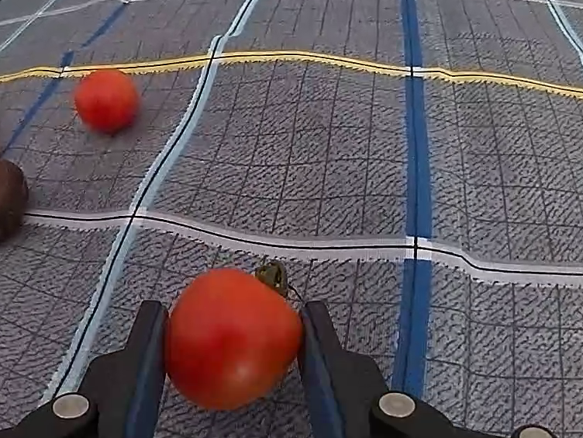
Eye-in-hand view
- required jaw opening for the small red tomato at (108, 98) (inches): 1.2
